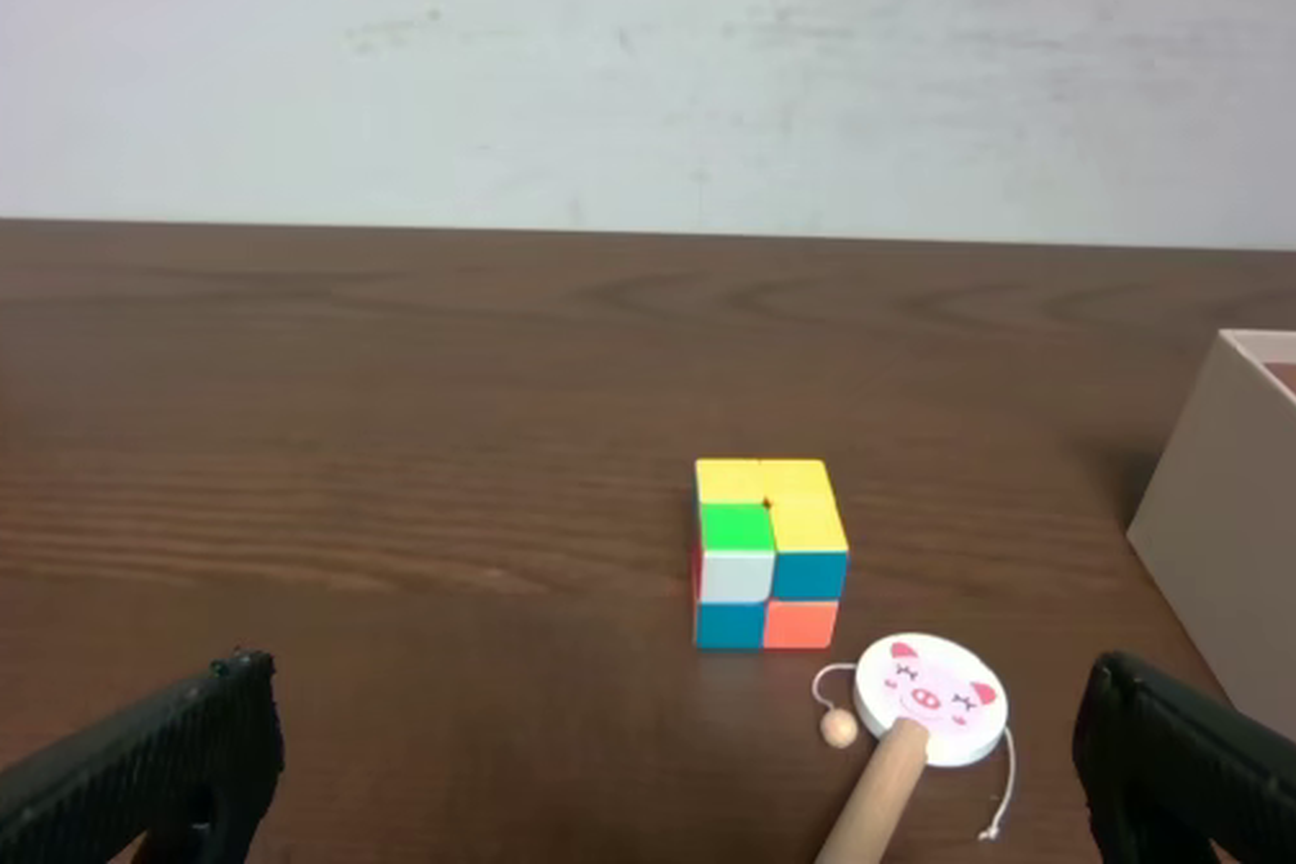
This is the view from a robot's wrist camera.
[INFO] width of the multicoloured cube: 5.1 centimeters.
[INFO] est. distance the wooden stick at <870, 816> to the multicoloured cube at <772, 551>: 8.3 centimeters.
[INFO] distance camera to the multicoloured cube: 27.9 centimeters.
